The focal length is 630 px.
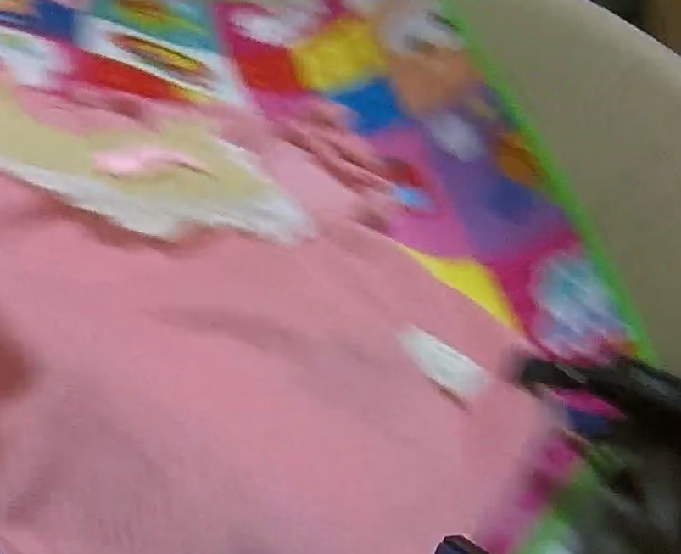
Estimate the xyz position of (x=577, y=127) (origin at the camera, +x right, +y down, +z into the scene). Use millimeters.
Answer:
(242, -156, 599)

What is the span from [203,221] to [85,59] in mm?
317

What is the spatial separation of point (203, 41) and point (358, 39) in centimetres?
21.8

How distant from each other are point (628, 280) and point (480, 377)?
0.251 metres

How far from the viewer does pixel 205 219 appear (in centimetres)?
30.6

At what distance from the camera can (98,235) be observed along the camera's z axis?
9.59 inches

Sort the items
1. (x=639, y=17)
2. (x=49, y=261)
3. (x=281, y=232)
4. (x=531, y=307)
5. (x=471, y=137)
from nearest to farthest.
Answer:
(x=49, y=261), (x=281, y=232), (x=531, y=307), (x=471, y=137), (x=639, y=17)

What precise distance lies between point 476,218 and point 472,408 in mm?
309

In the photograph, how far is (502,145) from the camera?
635 mm

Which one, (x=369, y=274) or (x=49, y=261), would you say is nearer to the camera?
(x=49, y=261)

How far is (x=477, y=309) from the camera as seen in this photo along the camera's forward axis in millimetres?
446

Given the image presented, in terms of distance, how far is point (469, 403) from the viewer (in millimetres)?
350

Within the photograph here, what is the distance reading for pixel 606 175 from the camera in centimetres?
57.4

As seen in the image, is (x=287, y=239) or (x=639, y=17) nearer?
(x=287, y=239)

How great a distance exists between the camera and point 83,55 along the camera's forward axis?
0.524m

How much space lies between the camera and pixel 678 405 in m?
0.308

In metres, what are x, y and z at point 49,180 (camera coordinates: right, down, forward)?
(-0.122, -0.045, 0.250)

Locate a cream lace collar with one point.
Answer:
(134,175)
